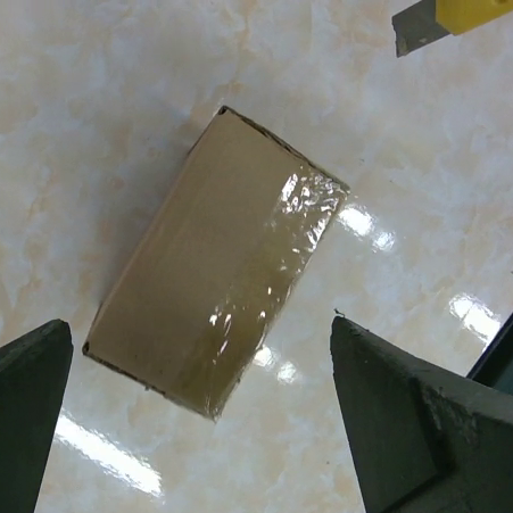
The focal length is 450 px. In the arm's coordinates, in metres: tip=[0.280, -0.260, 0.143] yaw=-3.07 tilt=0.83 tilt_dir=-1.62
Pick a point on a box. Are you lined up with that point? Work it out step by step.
Box: pixel (231, 239)
Going straight down, the gripper lands at: (191, 319)
Gap right in the picture ≈ 0.016 m
Gap up in the picture ≈ 0.031 m
Picture right, in the arm's axes = (cos(yaw), sin(yaw)) = (cos(-3.07), sin(-3.07)) = (-0.997, -0.072)
Picture up, in the arm's axes = (-sin(yaw), cos(yaw)) = (0.072, -0.997)
Move = gap right × picture right + gap up × picture up = 0.016 × (-0.997, -0.072) + 0.031 × (0.072, -0.997) = (-0.014, -0.032) m
Target = tip + move = (0.280, -0.260) + (-0.014, -0.032) = (0.266, -0.292) m
Distance to move = √((-0.014)² + (-0.032)²) = 0.035 m
Lined up (within 0.02 m)? 0.035 ≥ 0.02, so no
